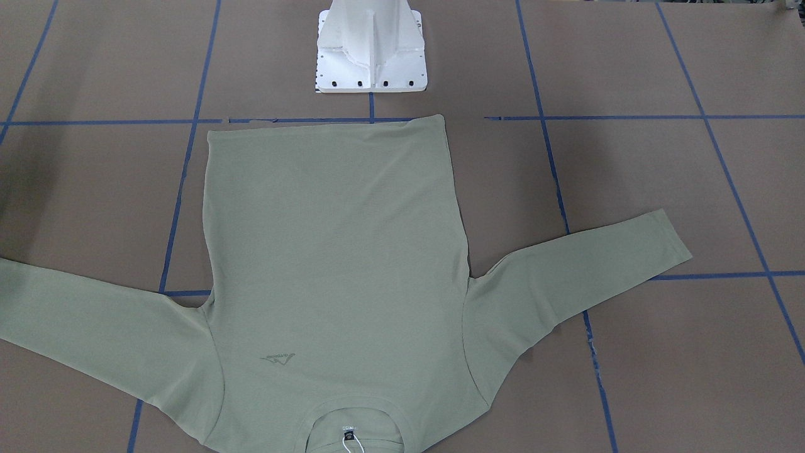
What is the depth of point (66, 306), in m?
0.787
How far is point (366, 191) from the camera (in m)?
0.910
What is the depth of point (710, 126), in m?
1.031
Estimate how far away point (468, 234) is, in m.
0.885
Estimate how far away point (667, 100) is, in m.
1.065
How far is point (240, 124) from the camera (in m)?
0.973
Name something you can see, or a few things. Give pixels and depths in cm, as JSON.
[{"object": "olive green long-sleeve shirt", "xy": [344, 300], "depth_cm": 81.4}]
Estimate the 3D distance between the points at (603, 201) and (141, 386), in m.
0.951
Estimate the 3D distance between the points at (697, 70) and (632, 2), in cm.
26.5
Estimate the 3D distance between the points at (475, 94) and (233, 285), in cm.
69.2
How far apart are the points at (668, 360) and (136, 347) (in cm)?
95.8
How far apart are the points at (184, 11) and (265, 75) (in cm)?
31.4
